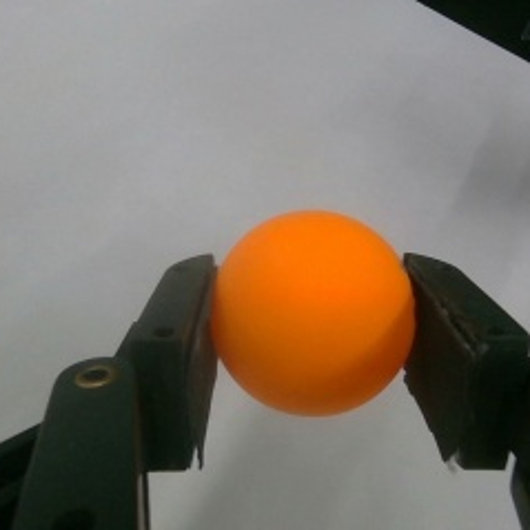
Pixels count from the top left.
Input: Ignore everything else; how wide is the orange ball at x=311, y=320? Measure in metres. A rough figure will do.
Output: ~0.03 metres
